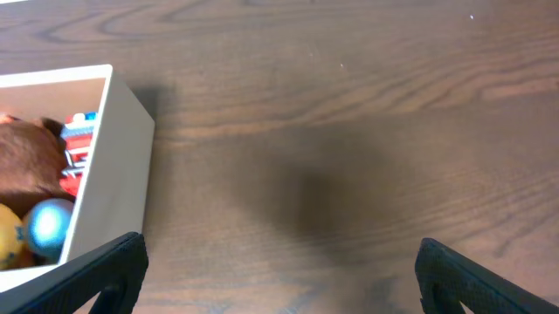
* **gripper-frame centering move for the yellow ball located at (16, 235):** Left: 21.7 centimeters; down: 8.6 centimeters.
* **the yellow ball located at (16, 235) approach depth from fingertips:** 11.1 centimeters.
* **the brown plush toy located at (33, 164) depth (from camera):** 26.5 centimeters.
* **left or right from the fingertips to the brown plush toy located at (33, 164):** Left.
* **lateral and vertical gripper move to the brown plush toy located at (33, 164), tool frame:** Left: 23.1 centimeters; down: 4.6 centimeters.
